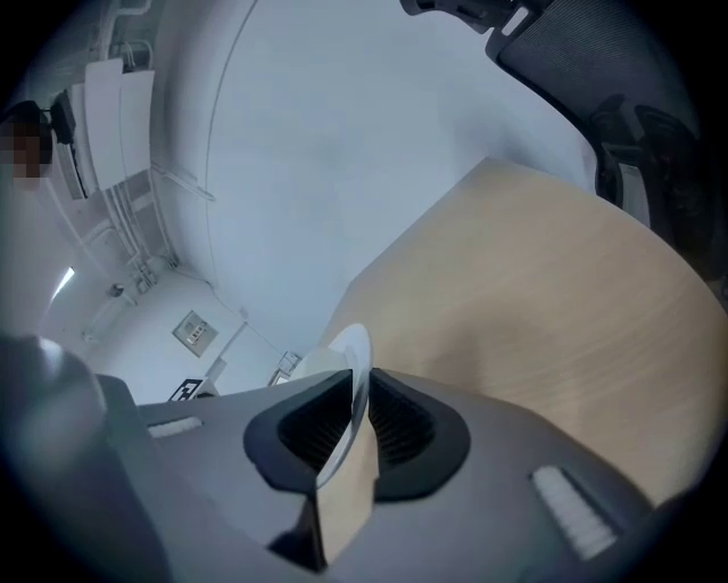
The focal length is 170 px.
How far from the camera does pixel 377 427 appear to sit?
94 mm

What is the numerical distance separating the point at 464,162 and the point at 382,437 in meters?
0.76

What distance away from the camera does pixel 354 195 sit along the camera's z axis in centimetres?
70.1

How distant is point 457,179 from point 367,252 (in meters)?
0.51

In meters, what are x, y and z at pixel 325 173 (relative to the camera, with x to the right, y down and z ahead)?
(-0.164, -0.511, 0.678)

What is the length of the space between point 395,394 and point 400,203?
717 millimetres

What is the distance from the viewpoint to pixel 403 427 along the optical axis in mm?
71

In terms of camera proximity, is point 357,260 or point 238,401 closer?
point 238,401

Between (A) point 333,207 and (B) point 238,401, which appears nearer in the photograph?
(B) point 238,401

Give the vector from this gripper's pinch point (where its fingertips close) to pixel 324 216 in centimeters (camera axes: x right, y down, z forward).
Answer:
(-18.4, -41.1, 71.4)

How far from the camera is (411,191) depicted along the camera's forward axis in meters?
0.61

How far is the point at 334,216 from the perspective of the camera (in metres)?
0.80

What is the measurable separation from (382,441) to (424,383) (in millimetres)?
50

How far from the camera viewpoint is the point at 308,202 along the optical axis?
0.80 meters

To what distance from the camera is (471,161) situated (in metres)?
0.47

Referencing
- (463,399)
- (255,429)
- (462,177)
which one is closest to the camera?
(255,429)

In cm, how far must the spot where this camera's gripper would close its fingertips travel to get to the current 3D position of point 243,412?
6.9

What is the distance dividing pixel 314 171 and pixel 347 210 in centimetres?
23.9

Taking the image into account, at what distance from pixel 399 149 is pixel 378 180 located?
146mm

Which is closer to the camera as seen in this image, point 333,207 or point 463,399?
point 463,399

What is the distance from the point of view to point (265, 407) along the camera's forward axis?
5.6 centimetres

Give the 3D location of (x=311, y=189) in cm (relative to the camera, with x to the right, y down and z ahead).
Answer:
(-25.0, -47.7, 75.0)

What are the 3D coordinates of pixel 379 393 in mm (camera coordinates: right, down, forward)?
(10, 62, 91)

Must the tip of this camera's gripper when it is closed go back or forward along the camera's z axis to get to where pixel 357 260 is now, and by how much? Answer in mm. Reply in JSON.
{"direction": "forward", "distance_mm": 804}

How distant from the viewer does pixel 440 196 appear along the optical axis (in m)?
0.59

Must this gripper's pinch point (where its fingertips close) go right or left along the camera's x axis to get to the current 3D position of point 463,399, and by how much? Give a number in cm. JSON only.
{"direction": "right", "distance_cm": 5.3}

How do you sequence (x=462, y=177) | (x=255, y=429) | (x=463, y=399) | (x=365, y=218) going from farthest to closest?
(x=365, y=218), (x=462, y=177), (x=463, y=399), (x=255, y=429)
